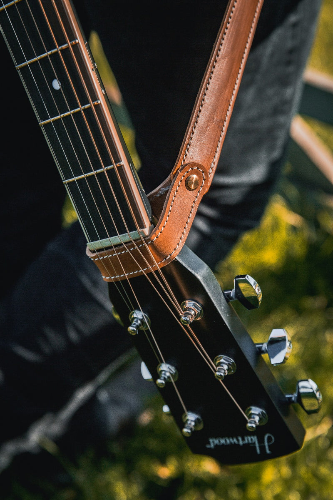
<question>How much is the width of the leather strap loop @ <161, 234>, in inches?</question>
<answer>~0.8 inches.</answer>
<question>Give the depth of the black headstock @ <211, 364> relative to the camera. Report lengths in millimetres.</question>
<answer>~398 millimetres.</answer>
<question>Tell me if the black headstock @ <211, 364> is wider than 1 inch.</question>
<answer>Yes.</answer>
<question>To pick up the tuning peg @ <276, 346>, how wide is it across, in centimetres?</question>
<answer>~2.1 centimetres.</answer>
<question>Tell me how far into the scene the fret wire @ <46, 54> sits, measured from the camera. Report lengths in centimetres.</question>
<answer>~37.4 centimetres.</answer>
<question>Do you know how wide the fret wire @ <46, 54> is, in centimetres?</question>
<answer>~0.3 centimetres.</answer>
